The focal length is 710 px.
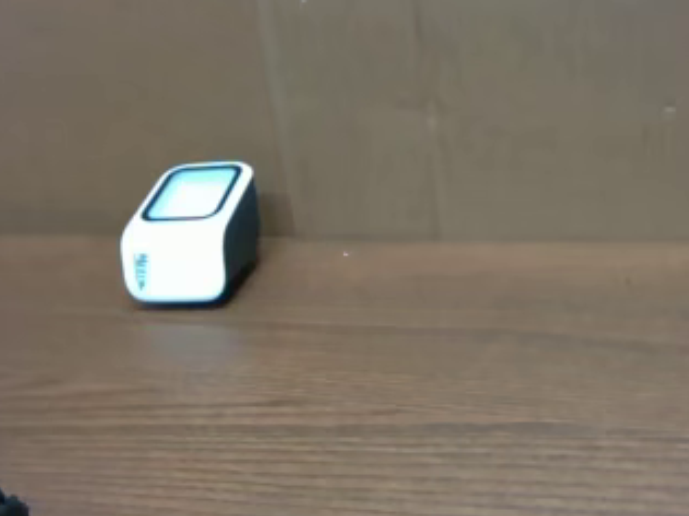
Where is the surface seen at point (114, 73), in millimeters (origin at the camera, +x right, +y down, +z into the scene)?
(-223, -180, 708)

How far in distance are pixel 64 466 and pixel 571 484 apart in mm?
288

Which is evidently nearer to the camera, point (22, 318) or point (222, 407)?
point (222, 407)

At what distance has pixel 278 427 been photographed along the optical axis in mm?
428

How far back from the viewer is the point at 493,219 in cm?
62.5

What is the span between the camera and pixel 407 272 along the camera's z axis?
0.597 metres

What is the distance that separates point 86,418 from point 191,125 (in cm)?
33.0

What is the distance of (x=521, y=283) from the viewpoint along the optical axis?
551mm

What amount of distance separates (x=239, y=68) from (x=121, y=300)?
0.763ft

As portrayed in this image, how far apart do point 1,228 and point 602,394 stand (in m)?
0.729

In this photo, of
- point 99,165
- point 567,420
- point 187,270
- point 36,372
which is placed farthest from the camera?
point 99,165

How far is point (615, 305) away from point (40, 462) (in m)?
0.392

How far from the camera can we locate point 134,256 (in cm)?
58.2

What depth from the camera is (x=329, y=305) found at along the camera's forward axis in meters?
0.562

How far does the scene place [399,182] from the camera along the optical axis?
25.34 inches

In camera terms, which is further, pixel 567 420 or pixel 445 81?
pixel 445 81

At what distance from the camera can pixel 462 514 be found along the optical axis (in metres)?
0.341

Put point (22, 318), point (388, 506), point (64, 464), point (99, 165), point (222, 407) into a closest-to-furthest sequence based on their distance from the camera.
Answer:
point (388, 506) < point (64, 464) < point (222, 407) < point (22, 318) < point (99, 165)

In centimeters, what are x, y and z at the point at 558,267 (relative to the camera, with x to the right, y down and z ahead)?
(17.4, 0.8, 56.6)

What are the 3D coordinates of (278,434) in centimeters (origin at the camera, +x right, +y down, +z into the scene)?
(-3.8, 10.4, 42.1)

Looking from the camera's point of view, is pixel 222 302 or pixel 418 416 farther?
pixel 222 302

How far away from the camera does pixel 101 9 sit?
0.685 metres

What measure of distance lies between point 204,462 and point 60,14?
500 millimetres
